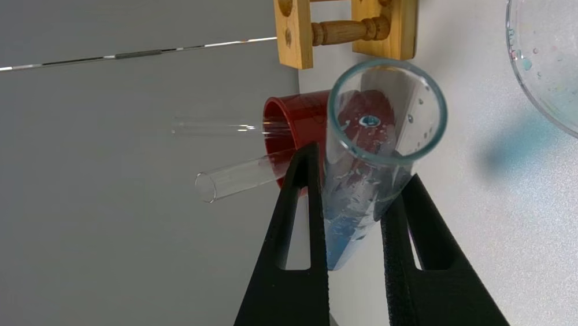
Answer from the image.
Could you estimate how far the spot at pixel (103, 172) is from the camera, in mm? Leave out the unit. 431
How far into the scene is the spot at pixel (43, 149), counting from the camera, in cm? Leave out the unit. 40.1
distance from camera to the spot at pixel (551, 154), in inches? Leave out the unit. 7.0
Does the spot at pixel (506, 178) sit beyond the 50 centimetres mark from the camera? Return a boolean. false
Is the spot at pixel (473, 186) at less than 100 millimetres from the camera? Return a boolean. false
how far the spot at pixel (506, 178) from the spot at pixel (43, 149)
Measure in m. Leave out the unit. 0.426
